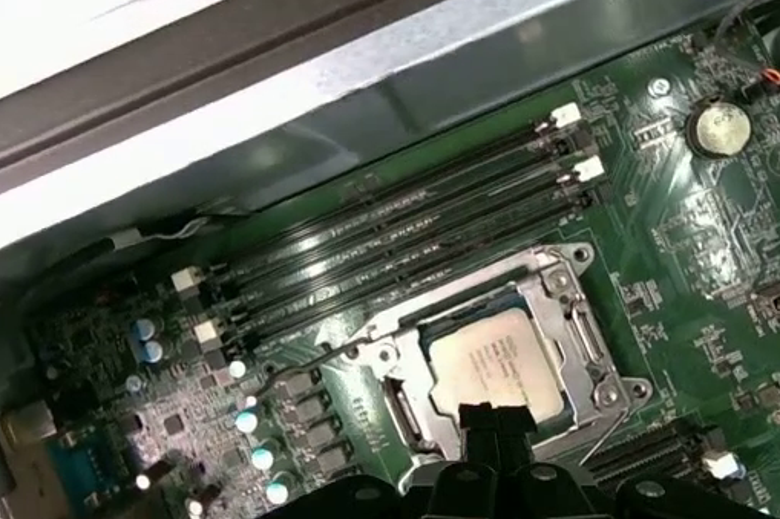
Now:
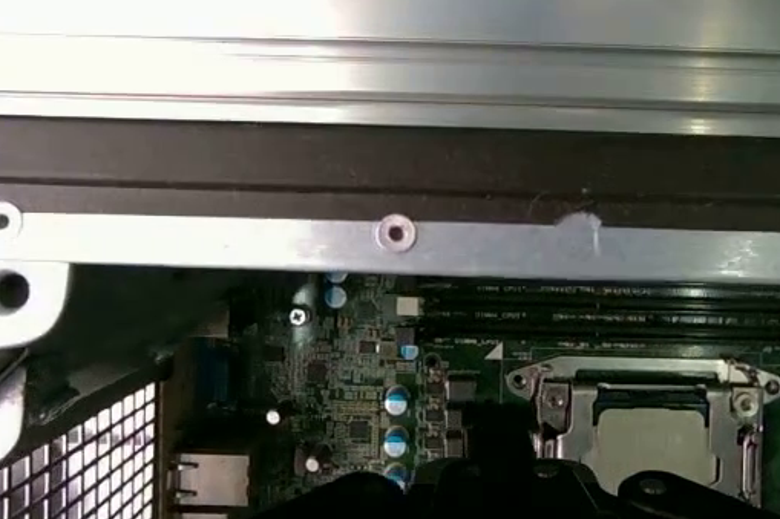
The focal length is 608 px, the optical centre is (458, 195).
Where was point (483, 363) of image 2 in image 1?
[316, 350]
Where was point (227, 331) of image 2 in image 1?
[55, 426]
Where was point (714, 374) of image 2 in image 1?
[522, 267]
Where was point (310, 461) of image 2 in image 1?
[192, 506]
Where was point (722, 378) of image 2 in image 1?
[531, 268]
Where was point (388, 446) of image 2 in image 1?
[255, 461]
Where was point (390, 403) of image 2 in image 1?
[240, 423]
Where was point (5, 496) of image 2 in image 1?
out of view
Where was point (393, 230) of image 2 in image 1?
moved
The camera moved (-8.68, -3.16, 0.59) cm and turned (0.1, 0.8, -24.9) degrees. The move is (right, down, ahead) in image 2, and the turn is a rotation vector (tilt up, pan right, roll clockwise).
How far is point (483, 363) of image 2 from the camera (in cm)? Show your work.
In image 1: (316, 350)
Lens distortion: small
Without the rotation = (316, 350) rotated by (-0.1, -0.8, 24.9) degrees = (255, 275)
Parallax in x = 255 - 483 = -228 px
Pixels from centre = 255 - 458 = -203 px
Depth = (focal length · move right - pixels from centre · move ahead) / parallax = (608 · (-8.68) - (-203) · 0.59) / (-228) = (-5277.44 - (-119.77)) / (-228) = -5157.67 / (-228) = 22.6 cm
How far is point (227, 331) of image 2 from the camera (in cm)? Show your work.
In image 1: (55, 426)
Lens distortion: small
Without the rotation = (55, 426) rotated by (-0.1, -0.8, 24.9) degrees = (-18, 234)
Parallax in x = -18 - 227 = -245 px
Pixels from centre = -18 - 458 = -476 px
Depth = (focal length · move right - pixels from centre · move ahead) / parallax = (608 · (-8.68) - (-476) · 0.59) / (-245) = (-5277.44 - (-280.84)) / (-245) = -4996.6 / (-245) = 20.4 cm
